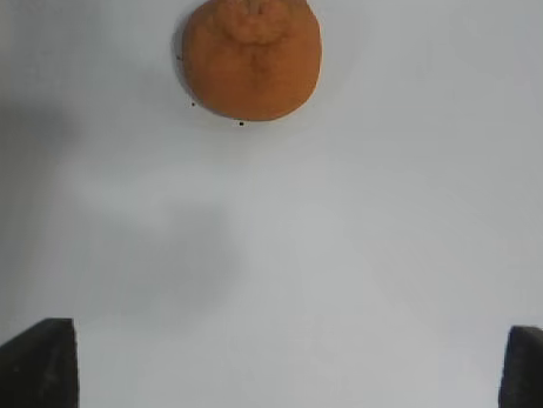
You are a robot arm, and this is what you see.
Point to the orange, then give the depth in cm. <252, 52>, 28.1 cm
